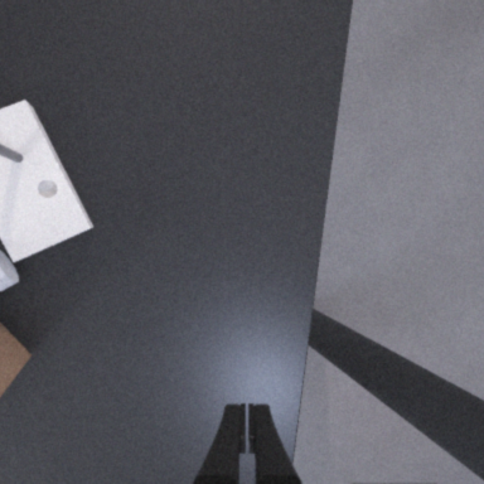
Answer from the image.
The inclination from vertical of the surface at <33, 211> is 90 deg.
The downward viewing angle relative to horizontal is 76 deg.
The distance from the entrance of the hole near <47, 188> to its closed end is 0.006 metres.
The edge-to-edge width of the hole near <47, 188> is 0.014 metres.
